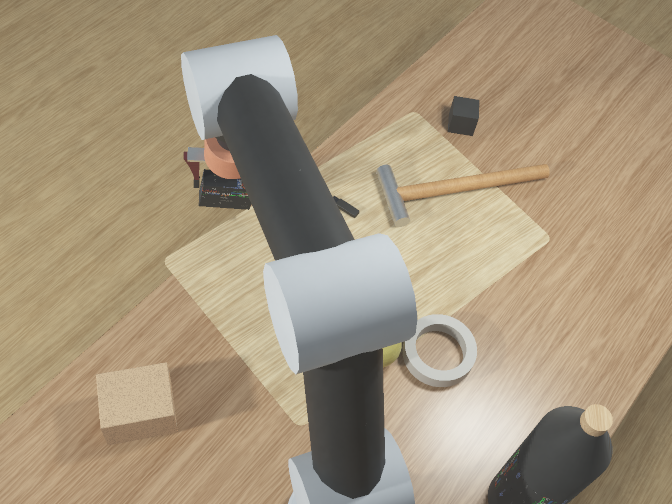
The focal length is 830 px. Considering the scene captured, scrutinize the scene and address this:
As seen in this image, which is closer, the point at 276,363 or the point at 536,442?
the point at 536,442

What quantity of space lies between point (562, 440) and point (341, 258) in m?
0.35

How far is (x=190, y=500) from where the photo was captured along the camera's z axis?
1.09 meters

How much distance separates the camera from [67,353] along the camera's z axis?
1918mm

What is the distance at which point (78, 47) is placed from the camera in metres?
2.43

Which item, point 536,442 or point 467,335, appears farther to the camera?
point 467,335

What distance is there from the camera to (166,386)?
3.618 ft

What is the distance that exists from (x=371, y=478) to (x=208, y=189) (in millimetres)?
534

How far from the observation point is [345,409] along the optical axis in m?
0.81

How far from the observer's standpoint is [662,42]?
2662mm

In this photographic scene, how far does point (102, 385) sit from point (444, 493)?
1.581ft

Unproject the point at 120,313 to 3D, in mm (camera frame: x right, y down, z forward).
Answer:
(-514, 147, 1983)

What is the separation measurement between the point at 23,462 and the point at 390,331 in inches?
24.18

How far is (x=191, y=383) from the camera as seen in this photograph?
117.8 centimetres

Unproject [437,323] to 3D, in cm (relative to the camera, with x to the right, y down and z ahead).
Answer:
(15.2, 10.7, 123.4)

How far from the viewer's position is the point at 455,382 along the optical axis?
1202mm

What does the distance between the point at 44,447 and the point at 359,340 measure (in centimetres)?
58.1

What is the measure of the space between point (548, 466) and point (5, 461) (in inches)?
27.48

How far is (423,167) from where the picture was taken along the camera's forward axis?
142.2 centimetres

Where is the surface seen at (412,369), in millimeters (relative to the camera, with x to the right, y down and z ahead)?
(112, 172, 1203)
